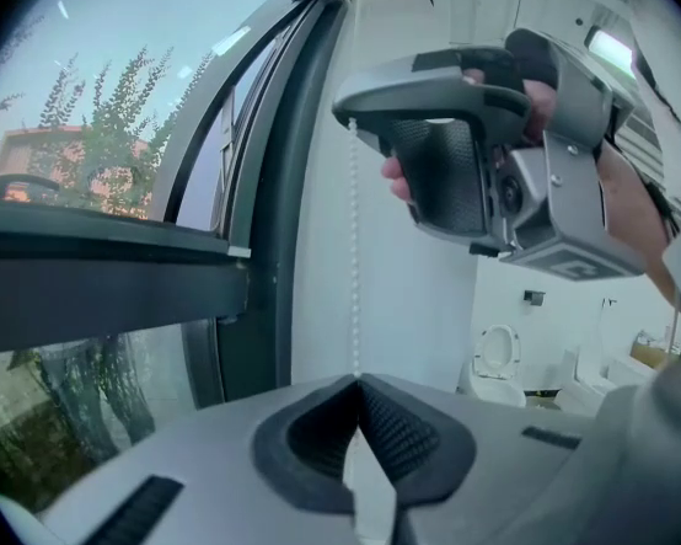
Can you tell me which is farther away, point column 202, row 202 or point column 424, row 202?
point column 202, row 202
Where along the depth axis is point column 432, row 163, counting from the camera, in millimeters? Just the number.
91
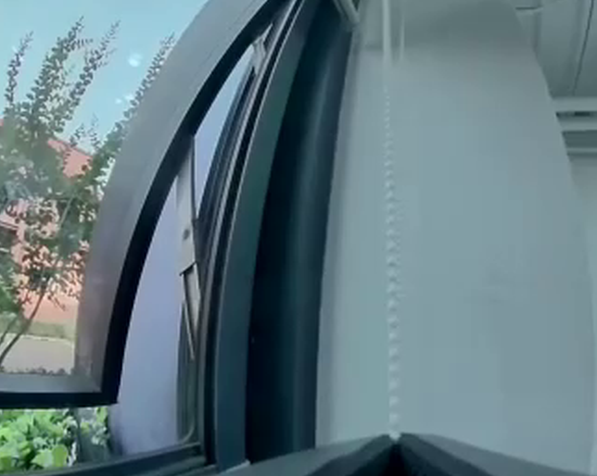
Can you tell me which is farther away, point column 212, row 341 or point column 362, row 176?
point column 362, row 176
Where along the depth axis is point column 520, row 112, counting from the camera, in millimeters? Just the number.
205
